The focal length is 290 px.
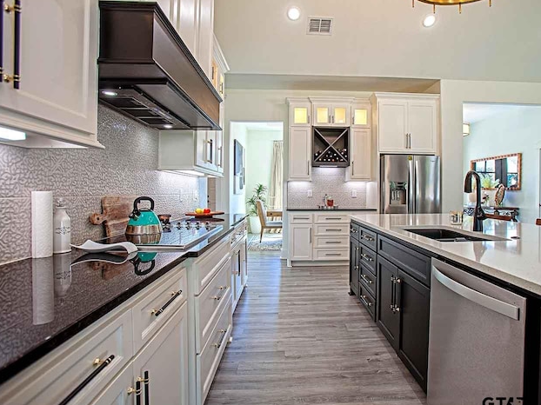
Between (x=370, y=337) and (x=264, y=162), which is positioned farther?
(x=264, y=162)

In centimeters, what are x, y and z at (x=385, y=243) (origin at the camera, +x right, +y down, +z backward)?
(90, 32, -226)

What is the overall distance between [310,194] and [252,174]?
3903mm

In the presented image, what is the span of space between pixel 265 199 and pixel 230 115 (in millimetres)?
4088

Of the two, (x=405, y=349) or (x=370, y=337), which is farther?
(x=370, y=337)

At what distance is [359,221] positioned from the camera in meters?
2.95

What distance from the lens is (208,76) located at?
2.38m

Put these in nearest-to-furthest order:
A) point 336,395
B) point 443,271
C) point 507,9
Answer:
point 443,271 < point 336,395 < point 507,9

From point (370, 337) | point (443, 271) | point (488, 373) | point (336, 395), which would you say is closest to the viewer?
point (488, 373)

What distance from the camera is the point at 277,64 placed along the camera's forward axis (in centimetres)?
439

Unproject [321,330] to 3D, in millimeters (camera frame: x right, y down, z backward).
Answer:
(444, 1117, -2525)

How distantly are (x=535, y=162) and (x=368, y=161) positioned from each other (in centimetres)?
479

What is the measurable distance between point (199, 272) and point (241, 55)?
3.81 m

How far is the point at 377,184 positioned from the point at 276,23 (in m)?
2.81

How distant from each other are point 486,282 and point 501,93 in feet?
17.1

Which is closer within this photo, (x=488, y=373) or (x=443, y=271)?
(x=488, y=373)

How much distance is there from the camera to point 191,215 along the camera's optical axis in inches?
114

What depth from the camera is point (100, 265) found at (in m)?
1.11

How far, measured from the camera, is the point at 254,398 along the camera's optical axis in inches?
67.3

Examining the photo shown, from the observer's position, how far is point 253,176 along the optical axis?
349 inches

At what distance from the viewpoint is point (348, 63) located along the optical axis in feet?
14.4

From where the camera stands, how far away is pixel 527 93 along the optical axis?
4845 mm

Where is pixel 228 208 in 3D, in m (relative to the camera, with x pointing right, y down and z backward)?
(-0.77, 0.10, -5.27)
